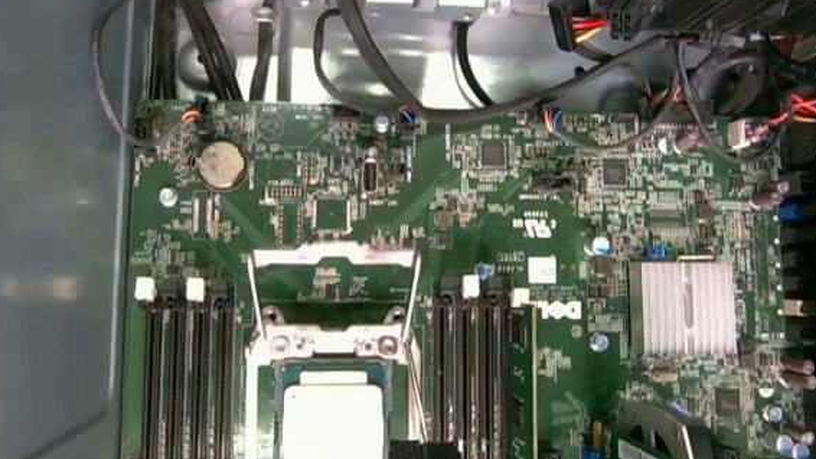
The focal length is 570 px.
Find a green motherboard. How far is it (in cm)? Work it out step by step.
Position in the image: (489, 244)
Opposite edges: (126, 332), (782, 332)
Size in the image = 782 - 126 = 656 px
Physical size ≈ 29.9 cm
Distance = focal length * physical size / size in the image = 570 * 29.9 / 656 = 26.0 cm
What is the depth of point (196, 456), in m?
0.241
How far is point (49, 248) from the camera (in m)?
0.186
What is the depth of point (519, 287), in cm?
25.9
